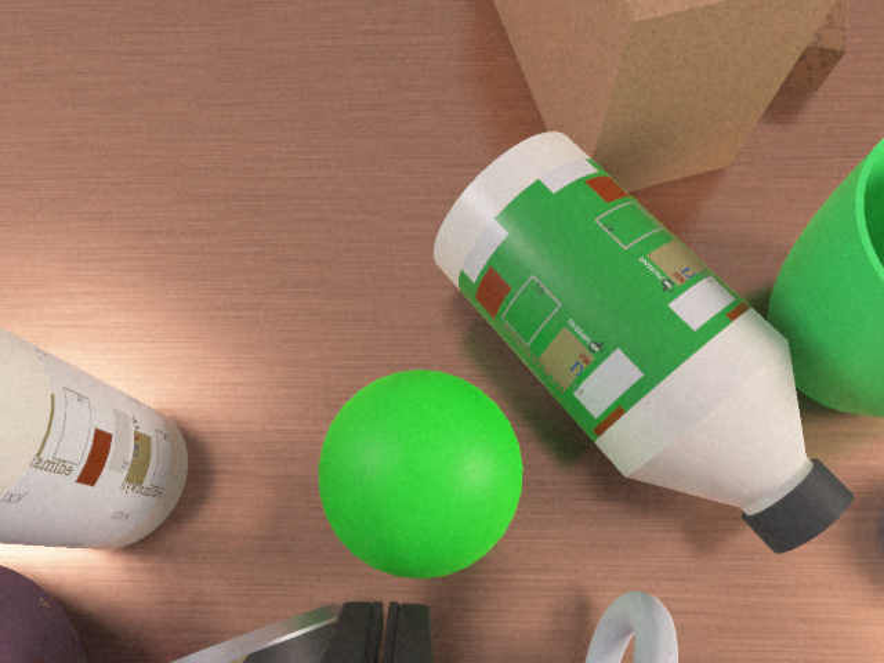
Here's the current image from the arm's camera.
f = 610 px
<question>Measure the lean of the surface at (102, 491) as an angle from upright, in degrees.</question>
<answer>0</answer>
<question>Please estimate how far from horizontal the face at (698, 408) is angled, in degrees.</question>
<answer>26</answer>
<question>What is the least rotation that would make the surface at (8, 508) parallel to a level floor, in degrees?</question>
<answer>90</answer>
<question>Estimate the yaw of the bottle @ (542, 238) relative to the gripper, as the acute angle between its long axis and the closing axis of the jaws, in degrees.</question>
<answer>50</answer>
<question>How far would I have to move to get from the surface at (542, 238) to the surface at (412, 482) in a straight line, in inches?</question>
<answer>3</answer>
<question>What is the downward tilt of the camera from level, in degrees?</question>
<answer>68</answer>
